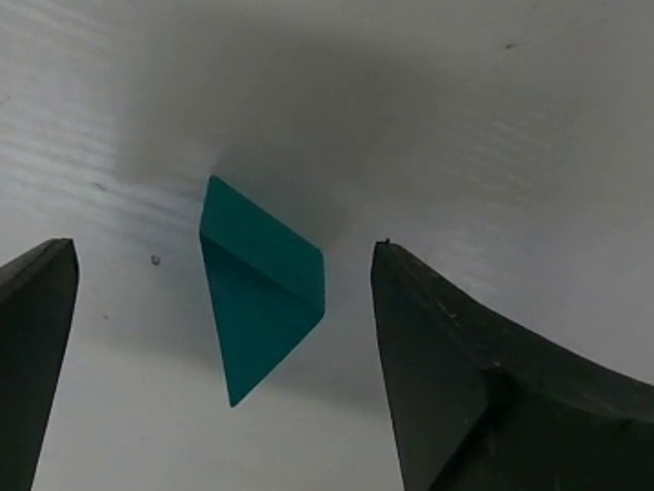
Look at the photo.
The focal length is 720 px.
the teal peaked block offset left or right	Right: 0.8 cm
